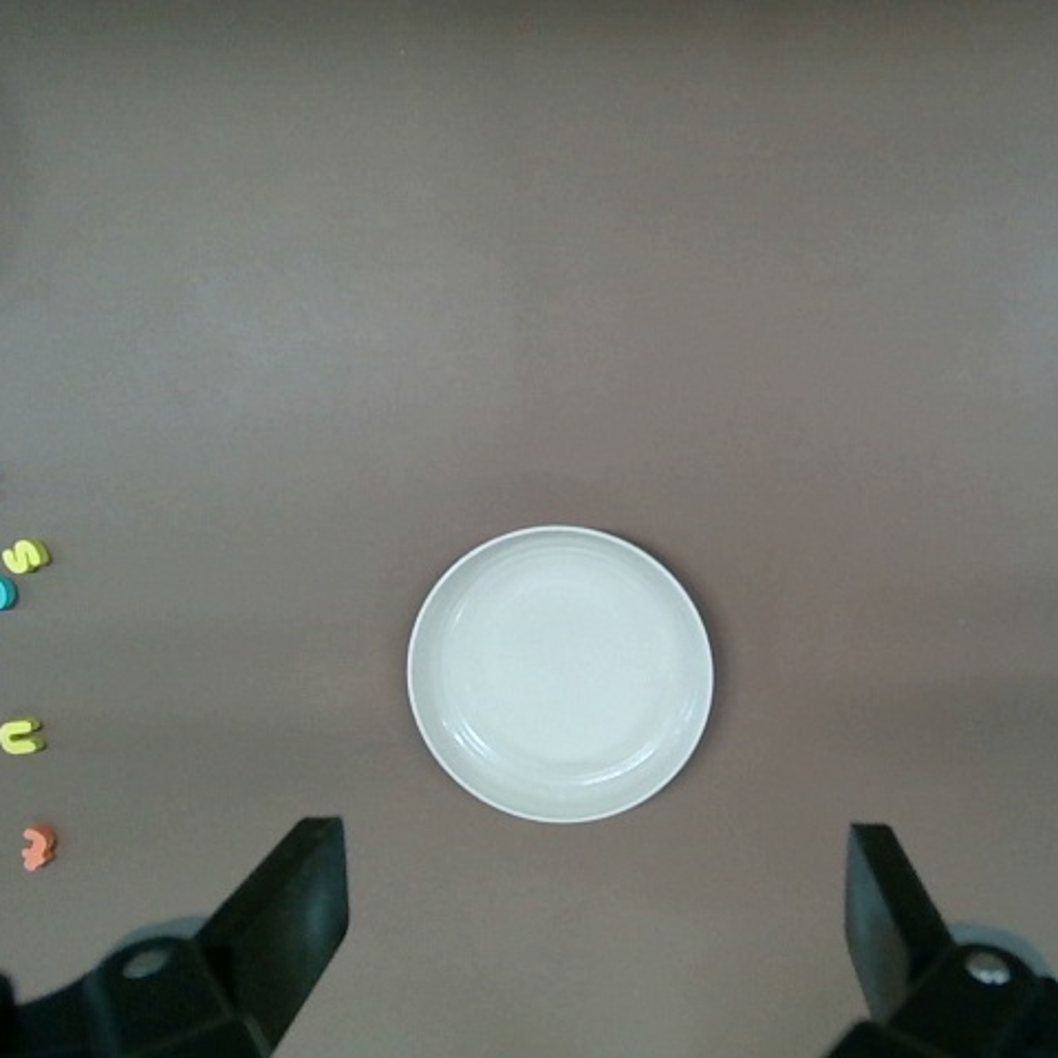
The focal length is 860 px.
Prompt: From this photo, how wide is the beige plate at (560, 673)? Tell me briefly.
Response: The width of the beige plate at (560, 673) is 20.0cm.

Prompt: Give me the depth of the beige plate at (560, 673). Tell me briefly.
Response: The beige plate at (560, 673) is at a depth of 57.1cm.

